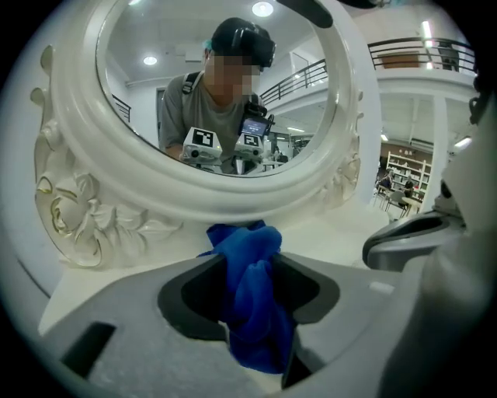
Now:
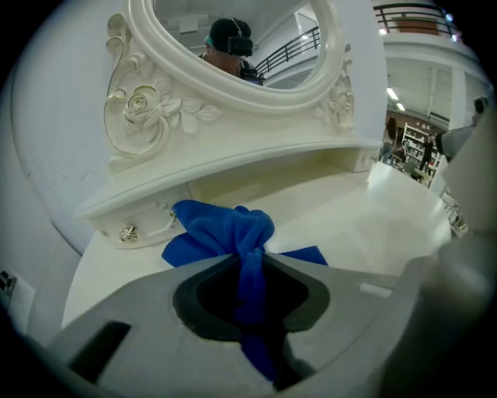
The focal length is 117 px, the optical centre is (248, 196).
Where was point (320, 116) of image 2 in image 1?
[323, 197]
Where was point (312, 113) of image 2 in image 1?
[315, 198]
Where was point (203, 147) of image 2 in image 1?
[157, 266]
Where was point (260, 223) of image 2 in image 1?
moved
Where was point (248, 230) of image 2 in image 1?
moved
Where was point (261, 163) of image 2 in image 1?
hidden
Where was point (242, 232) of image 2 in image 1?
moved
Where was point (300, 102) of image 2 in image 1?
[301, 195]
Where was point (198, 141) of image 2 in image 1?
[150, 261]
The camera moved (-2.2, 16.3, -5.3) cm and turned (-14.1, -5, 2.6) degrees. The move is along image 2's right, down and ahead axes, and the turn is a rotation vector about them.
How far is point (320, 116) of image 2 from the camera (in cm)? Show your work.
Match in image 1: (323, 197)
Lens distortion: too large to triangulate
Estimated depth ~ 25.2 cm
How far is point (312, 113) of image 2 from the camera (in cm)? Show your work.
Match in image 1: (315, 198)
Lens distortion: too large to triangulate
Estimated depth ~ 24.3 cm
